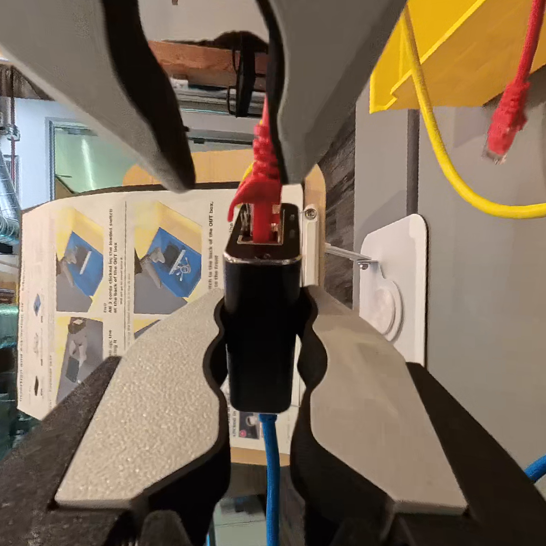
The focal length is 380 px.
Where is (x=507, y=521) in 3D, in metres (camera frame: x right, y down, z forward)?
(0.038, 0.040, 0.057)

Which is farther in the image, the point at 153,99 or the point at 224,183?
the point at 224,183

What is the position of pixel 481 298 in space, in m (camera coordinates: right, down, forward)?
(0.187, 0.027, 0.343)

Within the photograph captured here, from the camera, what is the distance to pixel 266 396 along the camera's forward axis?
0.118m

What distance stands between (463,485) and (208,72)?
3.211 metres

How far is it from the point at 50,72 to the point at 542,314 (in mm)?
327

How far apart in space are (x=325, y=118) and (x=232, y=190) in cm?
35.6

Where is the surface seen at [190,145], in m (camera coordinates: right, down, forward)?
(-0.900, -1.335, 4.298)

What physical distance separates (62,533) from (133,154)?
0.070 metres

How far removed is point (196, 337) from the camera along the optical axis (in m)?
0.099

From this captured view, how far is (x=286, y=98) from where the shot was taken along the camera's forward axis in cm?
7.0

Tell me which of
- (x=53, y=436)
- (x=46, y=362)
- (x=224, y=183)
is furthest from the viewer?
(x=46, y=362)

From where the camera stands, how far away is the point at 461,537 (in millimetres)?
54

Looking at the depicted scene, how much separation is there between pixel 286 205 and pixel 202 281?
1.000ft

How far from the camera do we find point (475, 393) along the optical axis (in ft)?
1.109

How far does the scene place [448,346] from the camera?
0.380 metres

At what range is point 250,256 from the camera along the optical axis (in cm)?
10.5

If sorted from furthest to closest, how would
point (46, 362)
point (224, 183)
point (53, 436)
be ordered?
point (46, 362)
point (224, 183)
point (53, 436)

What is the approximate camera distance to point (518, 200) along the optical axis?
31.7cm

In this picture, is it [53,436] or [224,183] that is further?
[224,183]

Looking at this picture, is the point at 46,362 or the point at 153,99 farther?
the point at 46,362

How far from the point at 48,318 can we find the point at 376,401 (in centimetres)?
49.8

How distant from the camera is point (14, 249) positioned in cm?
338.5
